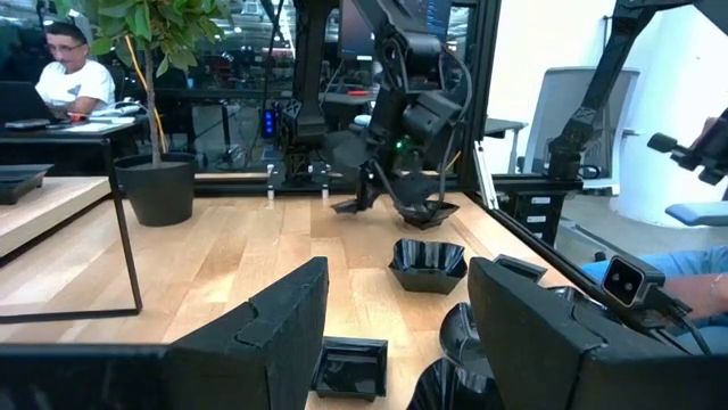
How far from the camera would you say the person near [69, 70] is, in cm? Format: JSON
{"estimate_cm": 188.6}
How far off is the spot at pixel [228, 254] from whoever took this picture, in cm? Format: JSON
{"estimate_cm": 51.7}
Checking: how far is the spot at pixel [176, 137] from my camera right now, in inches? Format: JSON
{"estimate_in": 119.4}
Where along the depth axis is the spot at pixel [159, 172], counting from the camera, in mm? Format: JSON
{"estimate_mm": 567}
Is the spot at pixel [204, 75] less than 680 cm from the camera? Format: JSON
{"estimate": true}
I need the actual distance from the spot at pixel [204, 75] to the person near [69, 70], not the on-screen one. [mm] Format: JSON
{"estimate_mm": 1154}
